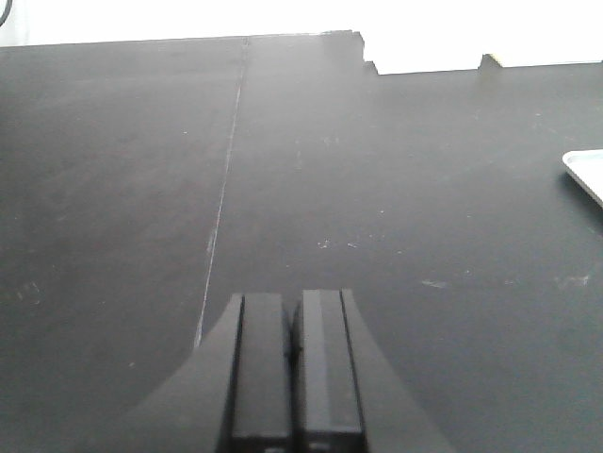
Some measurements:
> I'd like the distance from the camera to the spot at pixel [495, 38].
The range from the camera to the spot at pixel [495, 38] is 57.2 cm.
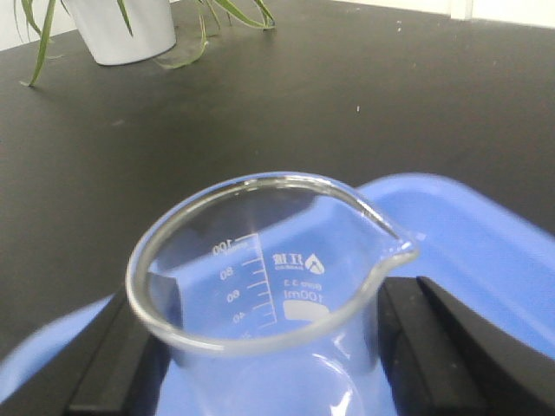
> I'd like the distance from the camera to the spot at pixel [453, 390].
The range from the camera to the spot at pixel [453, 390] is 7.4 cm.
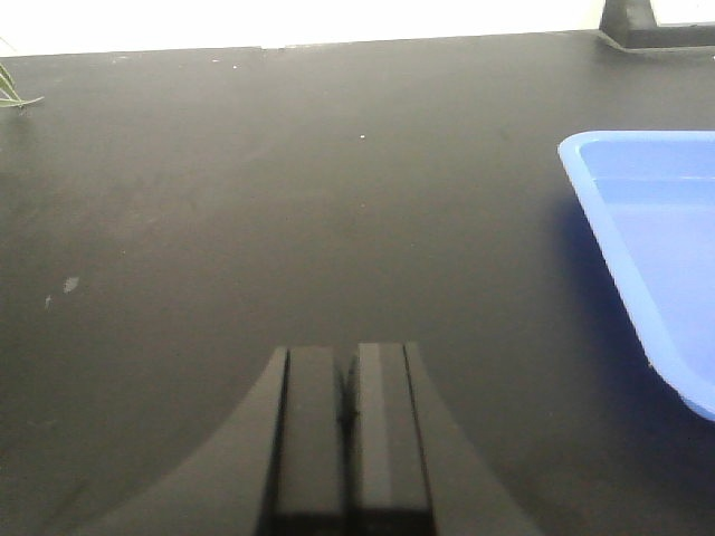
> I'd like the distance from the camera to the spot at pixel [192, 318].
The range from the camera to the spot at pixel [192, 318] is 31.9 cm.
